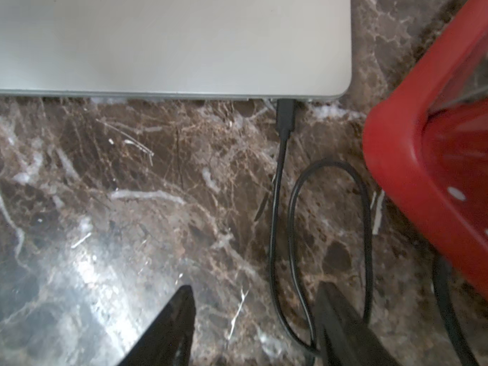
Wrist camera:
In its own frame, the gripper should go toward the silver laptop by 2 inches to the left and 4 inches up.
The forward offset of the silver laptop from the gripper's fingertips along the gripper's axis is 3 inches.
